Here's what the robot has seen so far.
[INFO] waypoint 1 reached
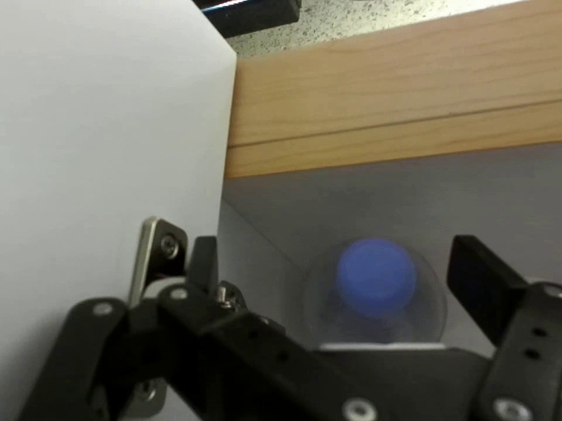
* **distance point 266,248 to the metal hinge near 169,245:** 0.129 metres
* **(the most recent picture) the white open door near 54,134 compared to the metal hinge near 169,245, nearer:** the white open door
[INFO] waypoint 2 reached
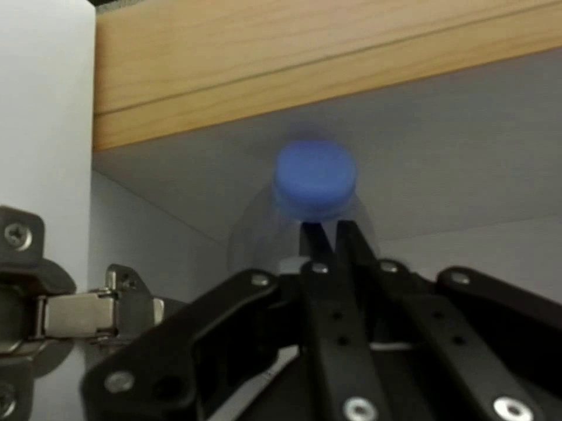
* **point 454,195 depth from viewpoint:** 0.287 metres
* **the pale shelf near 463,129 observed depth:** 0.193 metres
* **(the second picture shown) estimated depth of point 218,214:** 0.265 metres
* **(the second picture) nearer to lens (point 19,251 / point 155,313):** point 19,251
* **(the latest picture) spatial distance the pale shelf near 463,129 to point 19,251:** 0.178 metres
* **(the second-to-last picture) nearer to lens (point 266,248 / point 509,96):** point 509,96
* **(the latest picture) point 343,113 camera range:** 0.166 metres
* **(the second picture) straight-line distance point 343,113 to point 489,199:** 0.188 metres
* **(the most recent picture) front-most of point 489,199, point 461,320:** point 461,320
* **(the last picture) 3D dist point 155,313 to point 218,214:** 0.106 metres
